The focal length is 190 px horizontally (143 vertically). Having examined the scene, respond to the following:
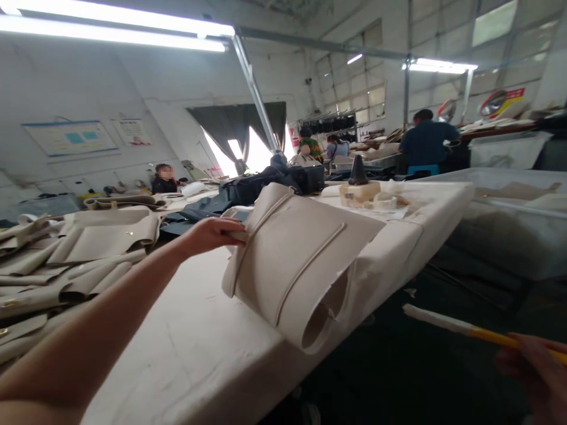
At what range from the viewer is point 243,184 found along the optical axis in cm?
104.5

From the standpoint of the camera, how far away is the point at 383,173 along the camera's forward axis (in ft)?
4.401

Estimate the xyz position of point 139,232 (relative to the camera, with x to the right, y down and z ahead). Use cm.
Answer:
(-62.7, 11.4, 80.1)

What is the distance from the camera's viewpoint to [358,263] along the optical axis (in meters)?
0.421

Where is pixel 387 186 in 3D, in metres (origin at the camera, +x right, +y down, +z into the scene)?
(0.445, -0.151, 0.824)

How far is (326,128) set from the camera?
7.057m

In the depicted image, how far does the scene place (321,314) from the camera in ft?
0.859

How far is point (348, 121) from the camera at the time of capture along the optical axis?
324.02 inches

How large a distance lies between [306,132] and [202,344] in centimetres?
349.9

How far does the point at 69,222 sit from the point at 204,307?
0.969 meters

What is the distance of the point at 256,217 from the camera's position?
0.333m

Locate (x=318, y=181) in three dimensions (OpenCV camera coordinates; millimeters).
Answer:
(207, -242, 1125)

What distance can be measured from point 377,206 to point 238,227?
0.548 m

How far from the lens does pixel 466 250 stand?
35.17 inches

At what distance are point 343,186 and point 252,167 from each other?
7.197 m

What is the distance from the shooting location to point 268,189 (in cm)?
36.5
